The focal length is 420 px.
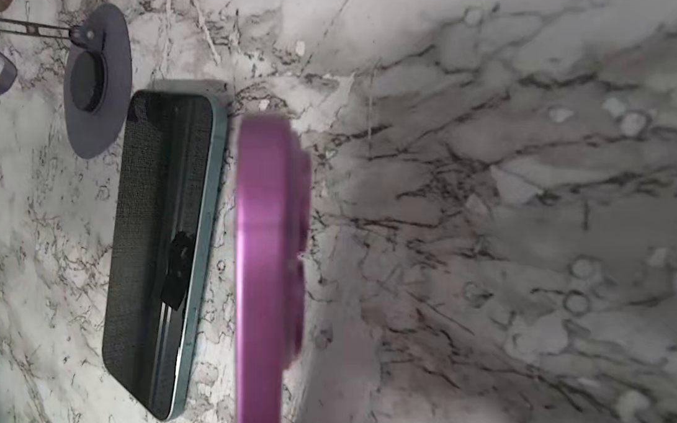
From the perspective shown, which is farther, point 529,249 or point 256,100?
point 256,100

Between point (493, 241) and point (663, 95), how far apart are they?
0.044 metres

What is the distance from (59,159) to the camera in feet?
0.863

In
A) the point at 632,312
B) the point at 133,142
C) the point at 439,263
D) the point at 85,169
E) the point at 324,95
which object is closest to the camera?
the point at 632,312

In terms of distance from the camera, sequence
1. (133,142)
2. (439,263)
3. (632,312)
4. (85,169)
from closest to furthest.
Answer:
(632,312), (439,263), (133,142), (85,169)

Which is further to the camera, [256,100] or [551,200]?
[256,100]

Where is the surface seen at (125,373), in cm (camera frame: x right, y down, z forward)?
(-11.3, 8.0, 19.7)

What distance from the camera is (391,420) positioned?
0.134 m

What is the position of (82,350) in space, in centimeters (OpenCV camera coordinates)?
(-16.7, 8.4, 23.7)

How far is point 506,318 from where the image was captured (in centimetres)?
12.3

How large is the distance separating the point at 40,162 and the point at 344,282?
26.9 centimetres

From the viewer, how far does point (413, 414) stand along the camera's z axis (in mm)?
131

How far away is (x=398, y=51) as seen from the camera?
14.4 centimetres

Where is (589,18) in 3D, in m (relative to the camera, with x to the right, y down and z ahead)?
(0.057, -0.042, 0.121)

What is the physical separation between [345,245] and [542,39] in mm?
74

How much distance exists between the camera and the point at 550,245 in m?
0.120

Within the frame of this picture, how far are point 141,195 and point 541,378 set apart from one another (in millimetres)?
175

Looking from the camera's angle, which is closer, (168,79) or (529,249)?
(529,249)

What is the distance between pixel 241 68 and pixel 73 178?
0.157m

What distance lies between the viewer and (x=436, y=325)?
131mm

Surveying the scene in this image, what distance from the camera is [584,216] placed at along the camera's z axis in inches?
4.61

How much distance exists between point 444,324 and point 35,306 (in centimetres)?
30.6

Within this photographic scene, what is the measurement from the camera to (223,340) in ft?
0.571
